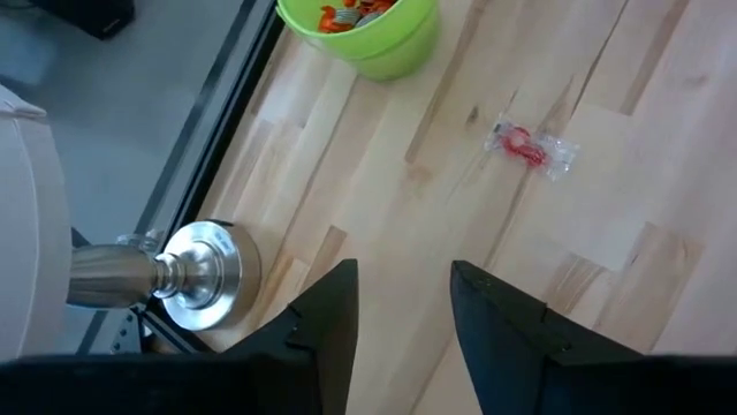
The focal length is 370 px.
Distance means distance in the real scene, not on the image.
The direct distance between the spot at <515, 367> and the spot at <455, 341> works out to 30.0 centimeters.
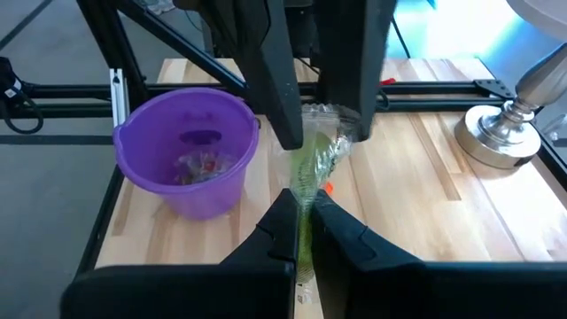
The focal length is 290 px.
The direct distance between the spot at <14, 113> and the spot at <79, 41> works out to 249.2 centimeters.
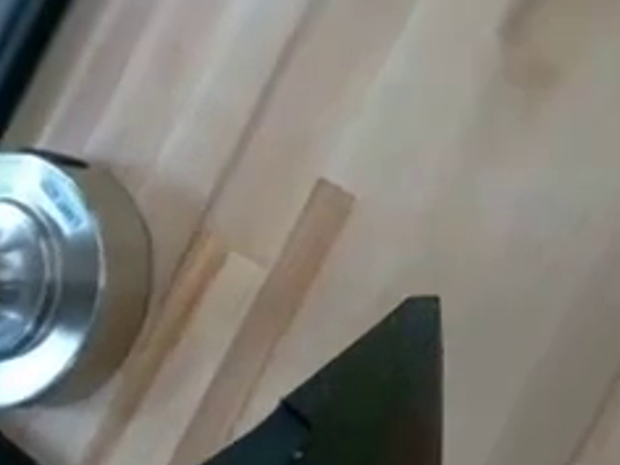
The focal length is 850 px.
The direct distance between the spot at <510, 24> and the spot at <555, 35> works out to 2.2 centimeters.
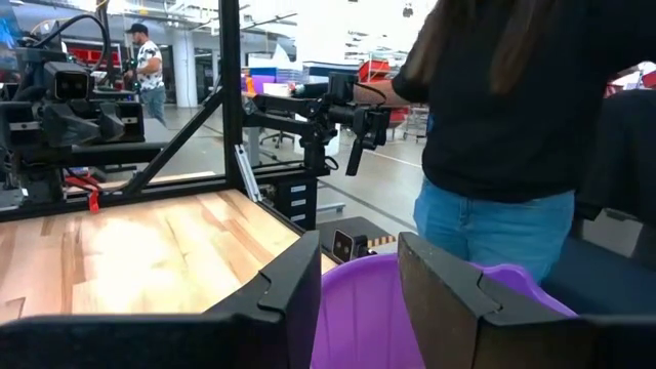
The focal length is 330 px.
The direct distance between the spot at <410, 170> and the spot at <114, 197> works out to 431.2 centimeters.
